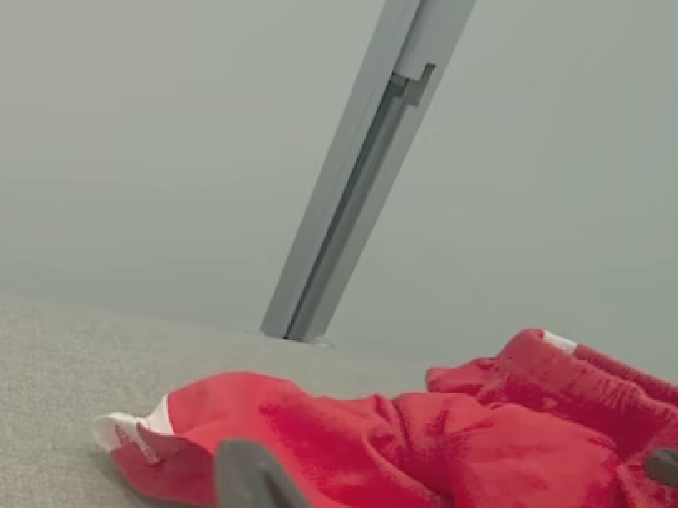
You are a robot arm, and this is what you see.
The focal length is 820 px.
what depth is the spot at pixel (243, 141) at
72cm
How much farther from the viewer is the spot at pixel (208, 210) than the spot at pixel (240, 390)?
43cm
From this vantage point, how far off is the spot at pixel (115, 160)?
68cm
